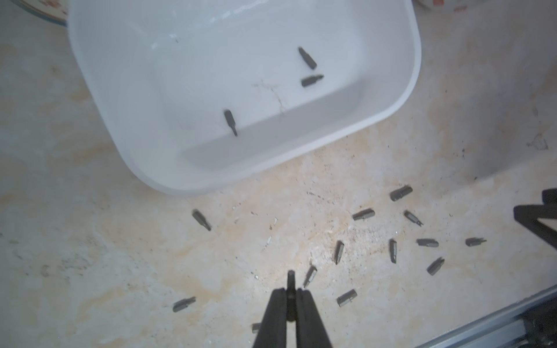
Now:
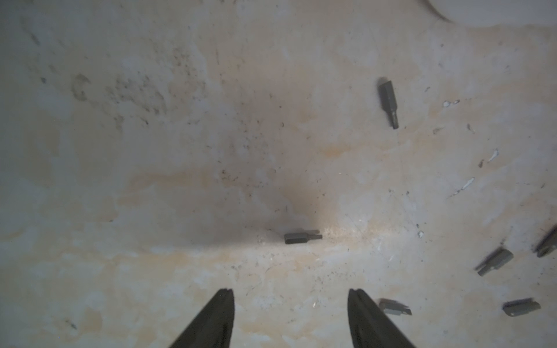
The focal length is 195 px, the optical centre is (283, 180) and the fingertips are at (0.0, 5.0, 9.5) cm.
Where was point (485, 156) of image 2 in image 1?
[271, 222]
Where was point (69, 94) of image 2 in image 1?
[40, 275]
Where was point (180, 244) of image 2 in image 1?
[116, 332]
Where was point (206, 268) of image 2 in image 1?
[136, 342]
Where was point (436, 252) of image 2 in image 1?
[272, 283]
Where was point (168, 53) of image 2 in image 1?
[83, 240]
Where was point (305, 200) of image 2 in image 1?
[179, 283]
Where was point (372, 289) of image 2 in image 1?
[243, 320]
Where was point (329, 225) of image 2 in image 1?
[199, 291]
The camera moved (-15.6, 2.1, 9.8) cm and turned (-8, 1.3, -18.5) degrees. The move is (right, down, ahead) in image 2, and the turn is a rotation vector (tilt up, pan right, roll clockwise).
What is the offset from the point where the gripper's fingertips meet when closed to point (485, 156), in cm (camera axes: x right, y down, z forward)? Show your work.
Match in image 1: (271, 222)
Lens distortion: small
With the camera's turn undone = (271, 222) rotated by (8, -1.3, 18.5) degrees = (259, 188)
Shift in x = 259 − 485 = -226 px
Pixels from centre = 259 − 283 = -24 px
Depth = (focal length × move right − pixels from centre × move ahead) ÷ shift = (195 × (-15.6) − (-24) × 9.8) ÷ (-226) = (-3042 − (-235.2)) ÷ (-226) = -2806.8 ÷ (-226) = 12.4 cm
Right of the camera = (x − centre x) × depth ÷ focal length = (485 − 283) × 12.4 ÷ 195 = 12.8 cm
Down from the camera = (y − centre y) × depth ÷ focal length = (156 − 180) × 12.4 ÷ 195 = -1.5 cm
From the fingertips = (right, down, depth) − fingertips = (12.8, -1.5, 12.4) − (0.0, 5.0, 9.5) = (12.8, -6.5, 2.9) cm
Between the fingers? no
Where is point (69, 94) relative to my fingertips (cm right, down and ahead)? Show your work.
Match in image 1: (40, 275)
Lens distortion: small, but non-square pixels can throw off triangulation
Estimated depth ≈ 10.3 cm
Right of the camera ≈ -11.3 cm
Down from the camera ≈ -4.3 cm
From the fingertips = (right, down, depth) − fingertips = (-11.3, -4.3, 10.3) − (0.0, 5.0, 9.5) = (-11.3, -9.3, 0.8) cm
Between the fingers? no
